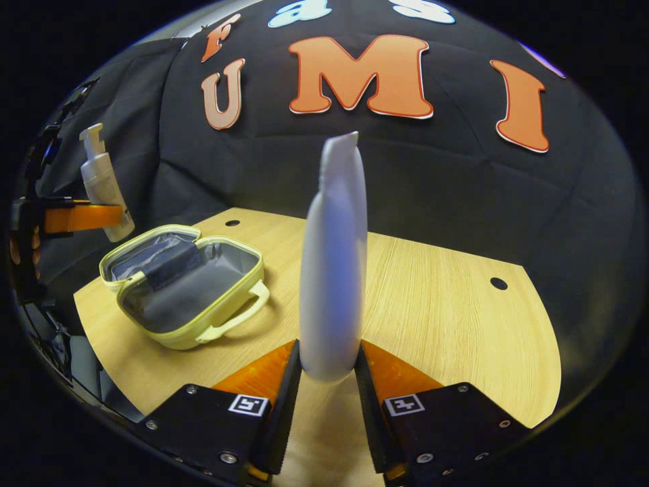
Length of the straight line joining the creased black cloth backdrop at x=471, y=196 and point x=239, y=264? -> 60.0 centimetres
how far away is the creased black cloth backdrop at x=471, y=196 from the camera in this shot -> 44.9 centimetres
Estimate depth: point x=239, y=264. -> 47.1 centimetres
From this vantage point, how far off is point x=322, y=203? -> 8.9 centimetres
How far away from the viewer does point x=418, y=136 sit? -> 41.9 centimetres
